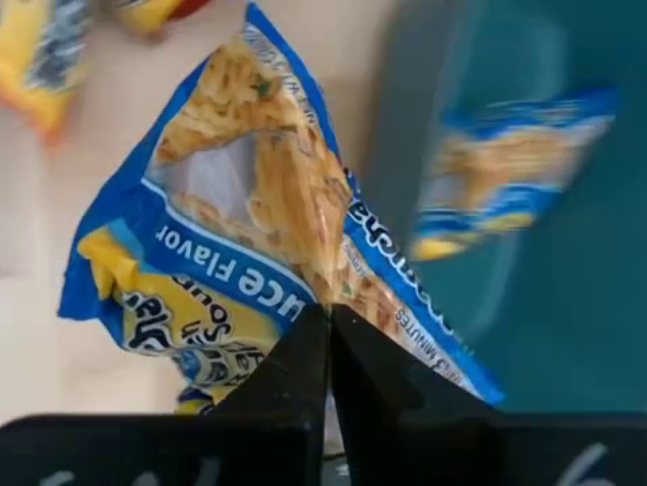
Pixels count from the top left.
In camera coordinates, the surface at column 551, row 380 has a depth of 29.9 centimetres.
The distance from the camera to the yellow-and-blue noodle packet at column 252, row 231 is 11.1 centimetres.
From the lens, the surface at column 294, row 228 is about 10.8 centimetres away.
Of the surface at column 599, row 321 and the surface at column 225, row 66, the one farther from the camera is the surface at column 599, row 321.
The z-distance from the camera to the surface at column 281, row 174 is 11.0 centimetres.
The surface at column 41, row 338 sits 21.6 centimetres from the camera.
